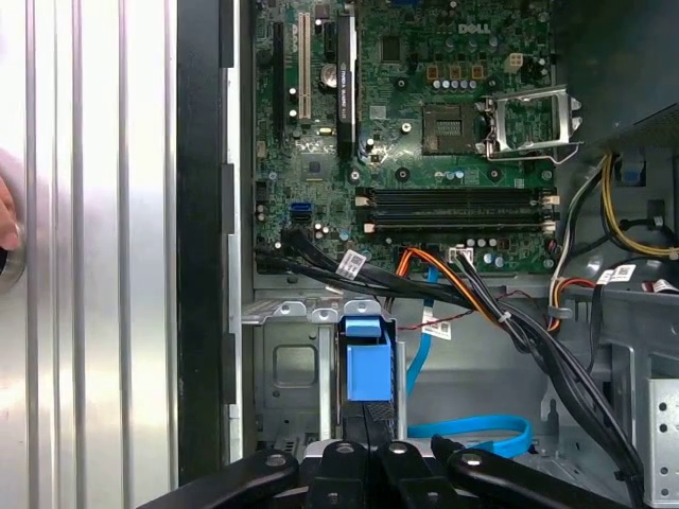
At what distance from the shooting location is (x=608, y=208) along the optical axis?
319mm

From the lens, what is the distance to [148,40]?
365 mm

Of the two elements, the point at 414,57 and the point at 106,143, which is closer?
the point at 414,57

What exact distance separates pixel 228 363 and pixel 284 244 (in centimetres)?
15.2

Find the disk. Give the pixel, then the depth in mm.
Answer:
[366,371], 200 mm

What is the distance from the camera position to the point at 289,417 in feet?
1.16

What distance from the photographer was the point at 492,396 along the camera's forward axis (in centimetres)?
35.9

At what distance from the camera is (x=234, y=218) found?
19.1 cm

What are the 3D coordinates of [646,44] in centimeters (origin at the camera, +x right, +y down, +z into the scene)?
(18.8, -13.0, 25.3)

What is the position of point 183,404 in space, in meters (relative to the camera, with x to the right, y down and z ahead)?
(-0.067, 0.063, 0.183)

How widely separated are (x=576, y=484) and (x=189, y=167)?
0.33m

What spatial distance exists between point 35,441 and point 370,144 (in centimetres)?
38.1

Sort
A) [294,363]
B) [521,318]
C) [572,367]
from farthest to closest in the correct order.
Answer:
[294,363] → [521,318] → [572,367]

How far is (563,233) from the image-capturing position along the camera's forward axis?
1.146ft

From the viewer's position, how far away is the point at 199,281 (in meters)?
0.18

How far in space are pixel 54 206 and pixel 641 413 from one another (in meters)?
0.44

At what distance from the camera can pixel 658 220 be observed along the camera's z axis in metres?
0.35

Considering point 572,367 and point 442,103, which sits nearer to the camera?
point 572,367
